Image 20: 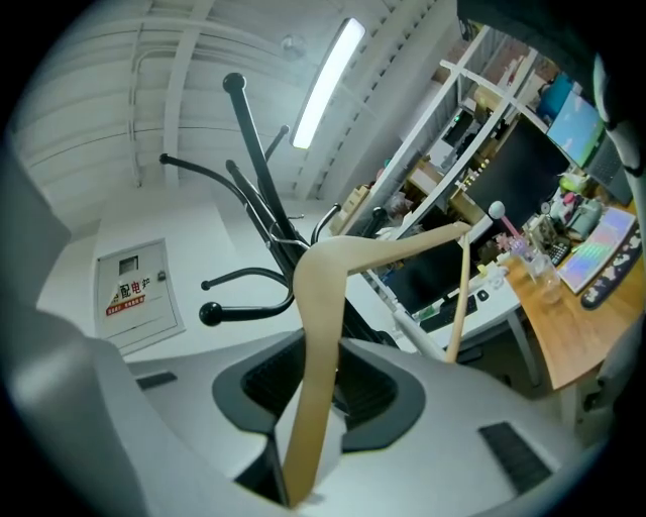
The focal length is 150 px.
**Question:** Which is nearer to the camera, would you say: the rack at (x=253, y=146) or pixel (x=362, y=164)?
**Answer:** The rack at (x=253, y=146), by the look of it.

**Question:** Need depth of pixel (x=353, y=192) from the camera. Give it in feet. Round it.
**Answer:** Roughly 4 ft from the viewpoint.

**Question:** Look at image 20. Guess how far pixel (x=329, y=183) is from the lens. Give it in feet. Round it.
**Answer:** I'd say 8 ft.

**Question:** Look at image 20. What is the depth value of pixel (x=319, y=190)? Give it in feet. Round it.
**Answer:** I'd estimate 8 ft.

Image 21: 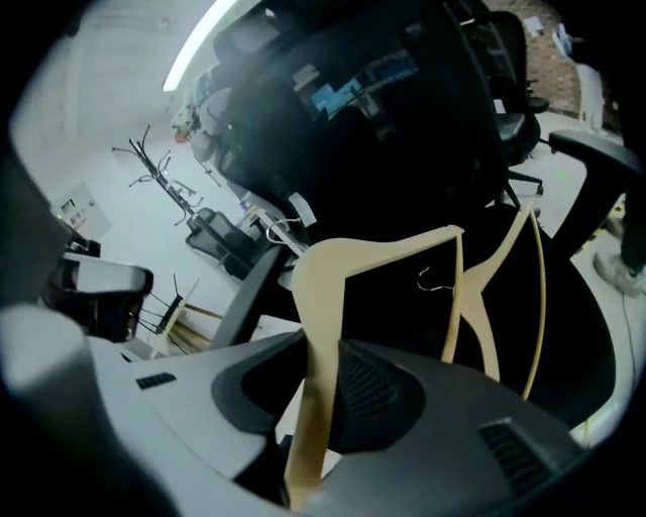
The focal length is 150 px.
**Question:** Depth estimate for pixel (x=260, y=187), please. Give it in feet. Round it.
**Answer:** It's about 2 ft away.

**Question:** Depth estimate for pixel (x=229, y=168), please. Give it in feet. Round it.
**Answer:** Roughly 2 ft from the viewpoint.

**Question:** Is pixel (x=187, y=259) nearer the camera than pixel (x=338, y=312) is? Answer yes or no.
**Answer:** No

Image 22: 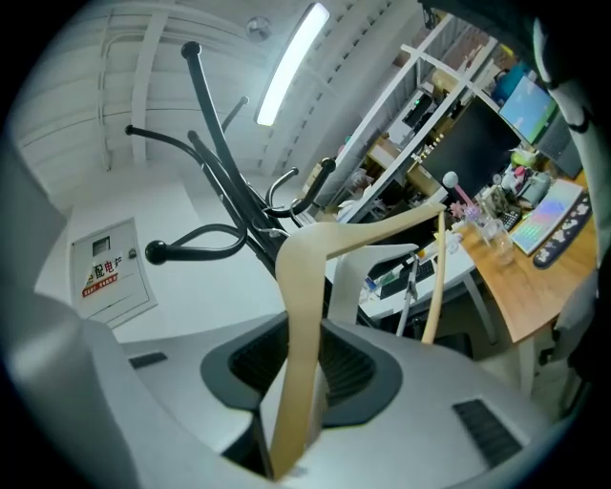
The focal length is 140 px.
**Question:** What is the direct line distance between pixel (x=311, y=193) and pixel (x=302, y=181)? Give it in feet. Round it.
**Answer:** Estimated: 8 ft.

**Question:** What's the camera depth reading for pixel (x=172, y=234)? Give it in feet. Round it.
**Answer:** Roughly 2 ft from the viewpoint.

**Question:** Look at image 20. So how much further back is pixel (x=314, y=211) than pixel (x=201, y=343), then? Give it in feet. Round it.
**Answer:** 5 ft farther.

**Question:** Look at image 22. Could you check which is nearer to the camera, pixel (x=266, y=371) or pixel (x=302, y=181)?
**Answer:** I'd say pixel (x=266, y=371).

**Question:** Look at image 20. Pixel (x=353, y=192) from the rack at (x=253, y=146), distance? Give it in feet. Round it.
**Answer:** Close to 5 ft.

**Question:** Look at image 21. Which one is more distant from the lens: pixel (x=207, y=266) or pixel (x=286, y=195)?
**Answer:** The more distant is pixel (x=207, y=266).

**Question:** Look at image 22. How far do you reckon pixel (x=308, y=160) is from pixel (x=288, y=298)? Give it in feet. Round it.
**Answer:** My estimate is 8 ft.

